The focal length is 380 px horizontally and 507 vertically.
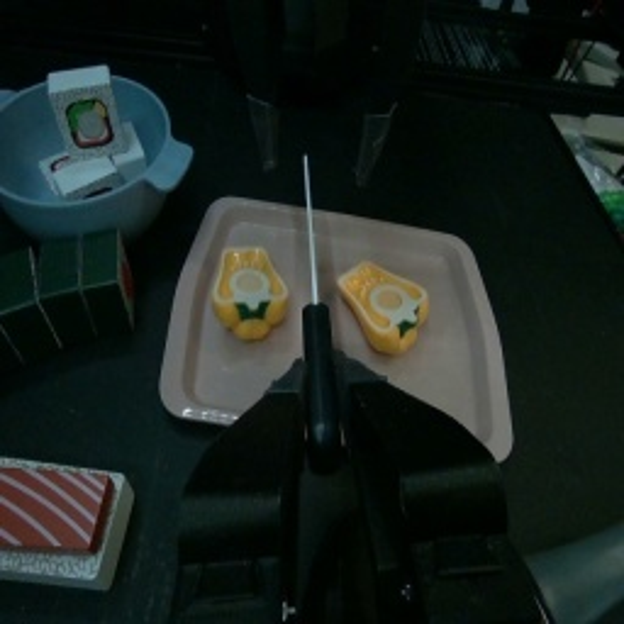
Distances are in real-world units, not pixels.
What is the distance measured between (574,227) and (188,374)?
0.367 m

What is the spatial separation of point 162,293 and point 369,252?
16.3 cm

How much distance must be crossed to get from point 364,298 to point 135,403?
0.158 m

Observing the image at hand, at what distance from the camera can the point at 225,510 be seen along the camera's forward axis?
0.070 meters

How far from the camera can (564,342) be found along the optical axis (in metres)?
0.296

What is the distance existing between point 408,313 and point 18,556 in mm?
231

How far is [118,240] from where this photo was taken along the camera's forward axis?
0.794 ft

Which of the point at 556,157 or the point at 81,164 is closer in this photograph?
the point at 81,164

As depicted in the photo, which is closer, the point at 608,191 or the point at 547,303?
the point at 547,303

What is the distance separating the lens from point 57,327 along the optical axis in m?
0.229

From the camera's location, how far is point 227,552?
69mm

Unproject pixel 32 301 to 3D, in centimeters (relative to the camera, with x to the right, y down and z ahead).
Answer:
(-15.7, -0.6, 21.3)

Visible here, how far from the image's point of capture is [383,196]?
358 mm

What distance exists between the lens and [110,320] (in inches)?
9.54

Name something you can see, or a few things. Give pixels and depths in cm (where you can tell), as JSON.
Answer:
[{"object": "blue bowl", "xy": [108, 213], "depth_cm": 23.9}, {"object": "cleaver", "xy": [320, 381]}, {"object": "pink tray", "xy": [464, 366], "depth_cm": 27.3}]

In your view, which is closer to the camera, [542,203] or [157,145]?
[157,145]

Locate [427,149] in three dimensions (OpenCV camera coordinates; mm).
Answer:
(122, -132, 404)

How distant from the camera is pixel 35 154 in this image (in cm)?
28.4
